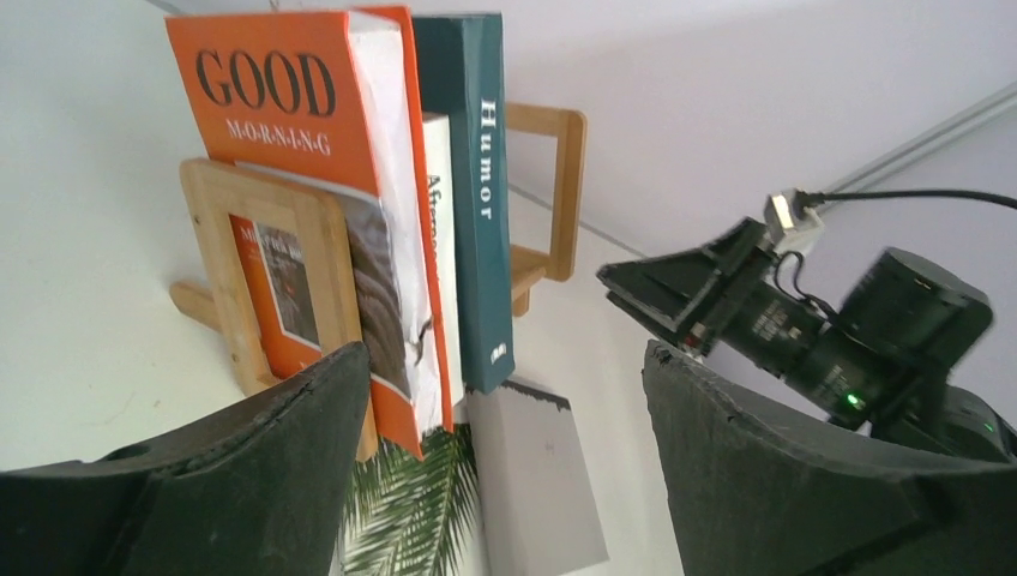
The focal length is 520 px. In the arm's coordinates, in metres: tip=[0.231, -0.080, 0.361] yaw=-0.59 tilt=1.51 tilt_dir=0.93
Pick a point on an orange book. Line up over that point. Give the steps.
Orange book: at (301, 89)
Where the gripper would land: (206, 534)
Offset right in the picture ≈ -0.067 m (measured parallel to the ground, though from here the point appears right of the landing spot)
Offset up in the picture ≈ 0.170 m
Picture right, in the arm's axes = (cos(yaw), sin(yaw)) = (cos(-0.59), sin(-0.59)) = (0.831, -0.556)
Picture up, in the arm's axes = (-sin(yaw), cos(yaw)) = (0.556, 0.831)
Move = offset right × picture right + offset up × picture up = -0.067 × (0.831, -0.556) + 0.170 × (0.556, 0.831) = (0.039, 0.179) m
New position = tip + move = (0.231, -0.080) + (0.039, 0.179) = (0.270, 0.099) m
Length of the move = √(0.039² + 0.179²) = 0.183 m
Already lined up (within 0.02 m)? 0.183 ≥ 0.02, so no
